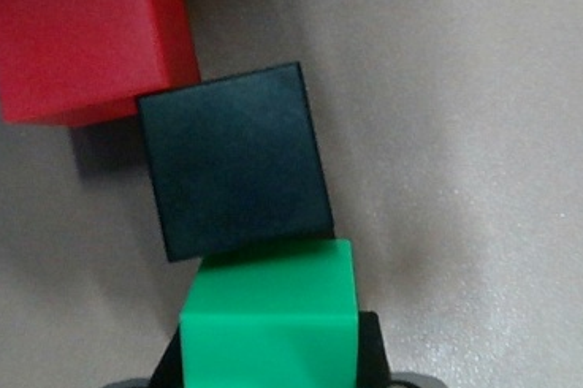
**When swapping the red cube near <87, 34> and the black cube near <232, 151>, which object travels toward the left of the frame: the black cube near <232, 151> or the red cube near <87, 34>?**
the black cube

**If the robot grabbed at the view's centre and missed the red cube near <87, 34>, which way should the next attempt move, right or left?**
left

